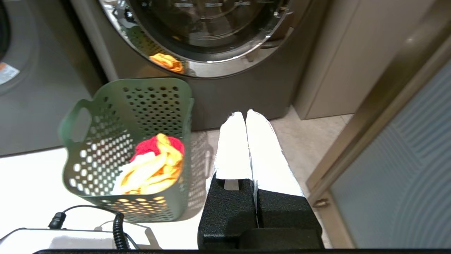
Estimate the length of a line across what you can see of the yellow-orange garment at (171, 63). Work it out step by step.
Physical size: about 9.4 cm
Edges: (153, 55), (183, 68)
Apparent size = sqrt((183 - 153)^2 + (68 - 55)^2) = 33 px
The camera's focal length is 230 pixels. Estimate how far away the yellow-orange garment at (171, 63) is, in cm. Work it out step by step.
Depth = focal length * physical size / apparent size = 230 * 9.4 / 33 = 65.5 cm
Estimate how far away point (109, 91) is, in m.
0.701
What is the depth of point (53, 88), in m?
0.706
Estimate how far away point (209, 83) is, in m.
0.778
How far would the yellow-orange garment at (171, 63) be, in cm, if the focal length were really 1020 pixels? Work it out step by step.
Depth = focal length * physical size / apparent size = 1020 * 9.4 / 33 = 290.5 cm
